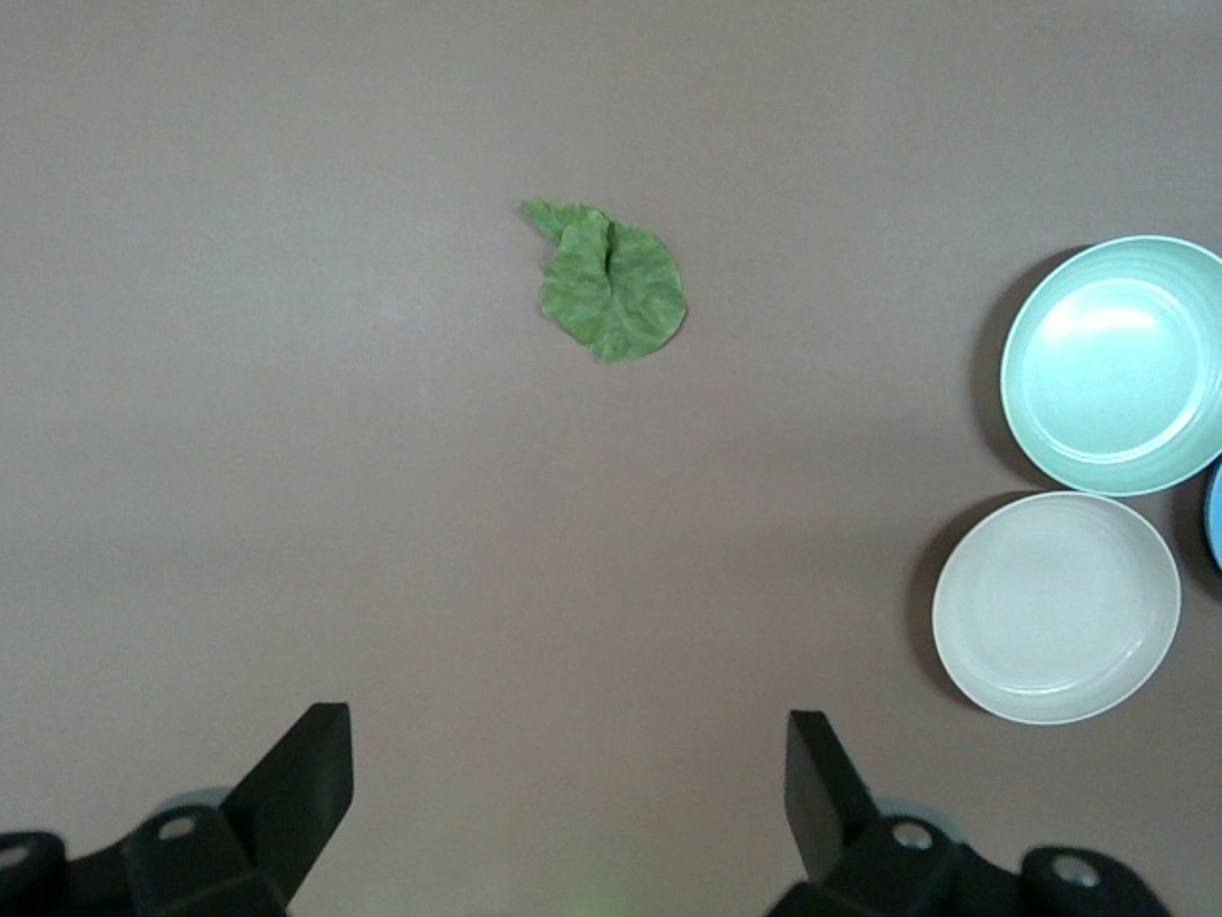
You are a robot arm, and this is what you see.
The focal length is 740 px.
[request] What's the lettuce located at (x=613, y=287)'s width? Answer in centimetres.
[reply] 11cm
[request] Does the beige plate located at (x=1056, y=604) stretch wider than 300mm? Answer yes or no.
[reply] no
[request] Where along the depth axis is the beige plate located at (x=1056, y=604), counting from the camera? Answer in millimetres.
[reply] 613mm
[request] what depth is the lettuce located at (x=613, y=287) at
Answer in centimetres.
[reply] 58cm
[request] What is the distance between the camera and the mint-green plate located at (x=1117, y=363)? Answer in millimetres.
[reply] 579mm
